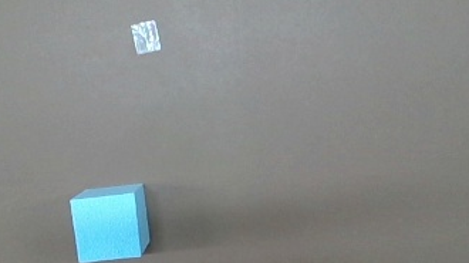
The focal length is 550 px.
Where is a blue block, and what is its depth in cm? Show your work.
Position in the image: (108, 213)
Edge pixels: (106, 188), (115, 259)
Apparent span = √((115 - 106)² + (259 - 188)²) = 72 px
Actual span ≈ 6.4 cm
Depth = focal length · actual span / apparent span = 550 · 6.4 / 72 = 48.9 cm
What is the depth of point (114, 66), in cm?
54.0
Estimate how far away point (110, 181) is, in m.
0.55
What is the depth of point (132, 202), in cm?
49.1
